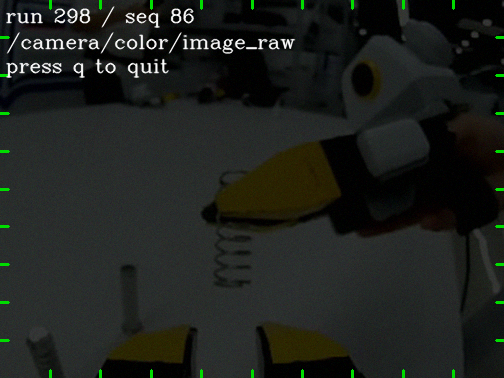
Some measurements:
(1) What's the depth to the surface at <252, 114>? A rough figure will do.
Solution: 139 centimetres or so.
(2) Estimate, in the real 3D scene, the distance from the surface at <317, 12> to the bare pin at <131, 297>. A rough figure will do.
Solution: Estimated: 338 centimetres.
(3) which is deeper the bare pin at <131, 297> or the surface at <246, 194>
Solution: The bare pin at <131, 297> is deeper.
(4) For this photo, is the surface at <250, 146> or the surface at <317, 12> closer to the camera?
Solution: The surface at <250, 146> is nearer.
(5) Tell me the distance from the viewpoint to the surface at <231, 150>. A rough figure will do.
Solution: The depth is 78 centimetres.
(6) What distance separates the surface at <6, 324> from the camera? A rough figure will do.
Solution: Its depth is about 20 centimetres.
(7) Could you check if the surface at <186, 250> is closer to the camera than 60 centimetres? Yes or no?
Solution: yes
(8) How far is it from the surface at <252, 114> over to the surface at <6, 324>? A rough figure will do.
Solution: Approximately 127 centimetres.
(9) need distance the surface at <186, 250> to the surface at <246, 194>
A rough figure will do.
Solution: That's roughly 24 centimetres.
